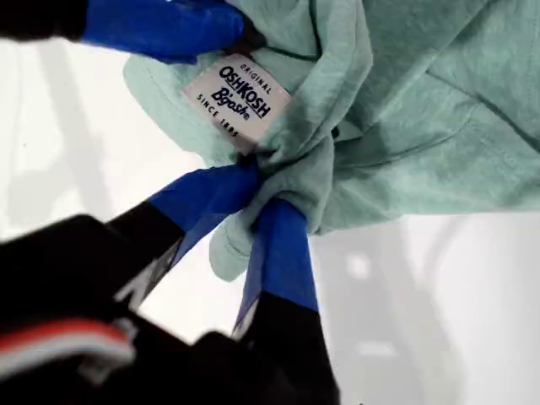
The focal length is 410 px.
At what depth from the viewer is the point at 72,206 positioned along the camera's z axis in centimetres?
37.2
